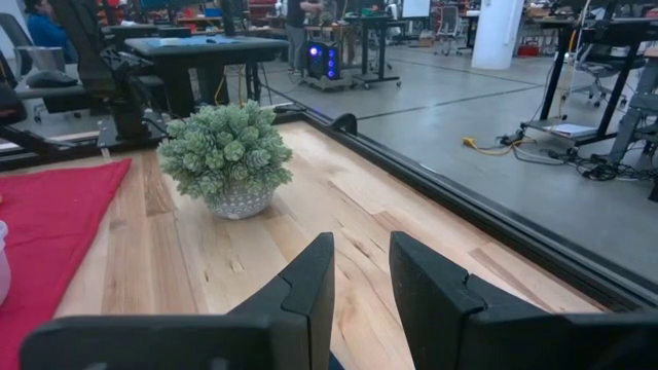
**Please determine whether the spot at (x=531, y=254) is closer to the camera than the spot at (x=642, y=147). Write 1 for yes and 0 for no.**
1

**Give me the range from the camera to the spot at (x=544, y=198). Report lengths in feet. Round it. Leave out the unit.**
7

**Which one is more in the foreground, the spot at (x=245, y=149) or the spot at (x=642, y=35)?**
spot at (x=245, y=149)

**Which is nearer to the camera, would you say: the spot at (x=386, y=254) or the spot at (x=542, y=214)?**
spot at (x=386, y=254)

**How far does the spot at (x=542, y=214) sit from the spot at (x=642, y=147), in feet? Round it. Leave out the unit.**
5

